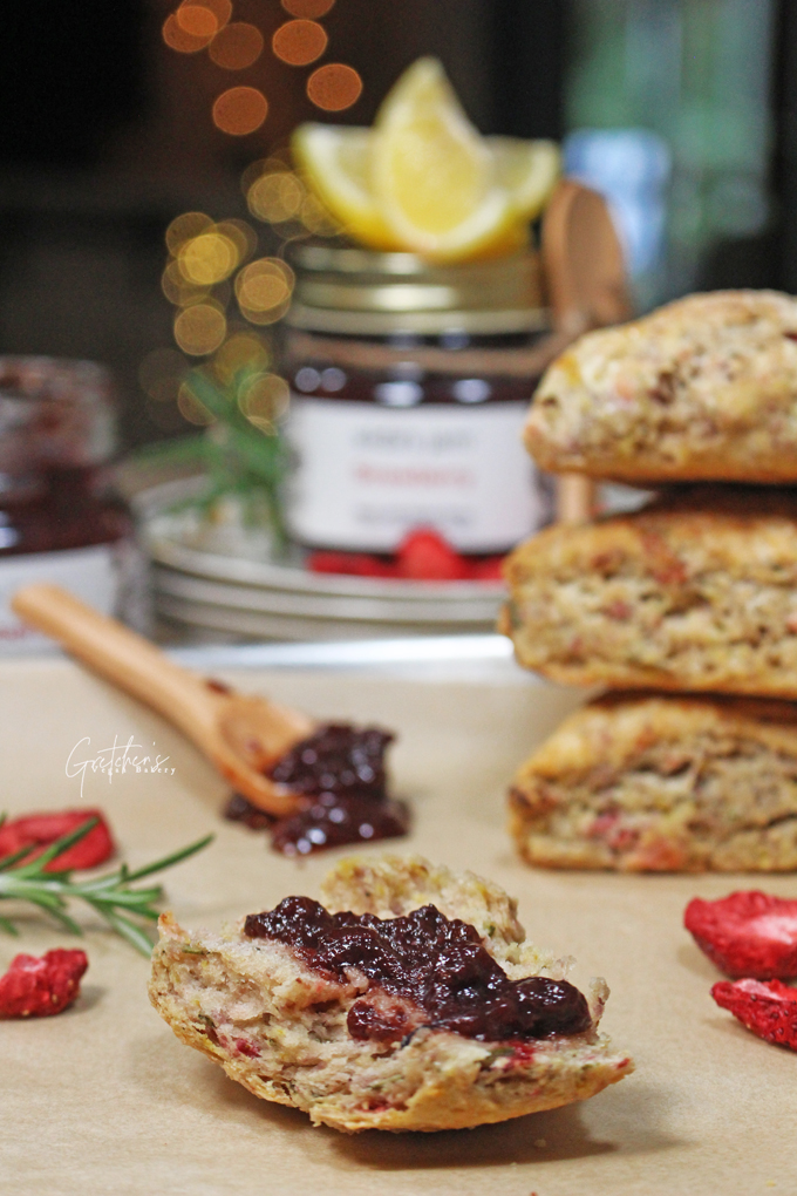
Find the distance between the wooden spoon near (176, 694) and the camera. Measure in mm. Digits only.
522

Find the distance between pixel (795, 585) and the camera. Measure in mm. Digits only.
456

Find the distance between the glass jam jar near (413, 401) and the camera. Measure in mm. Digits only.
596

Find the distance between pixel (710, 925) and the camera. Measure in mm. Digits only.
429

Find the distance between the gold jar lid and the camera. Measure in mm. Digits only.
598

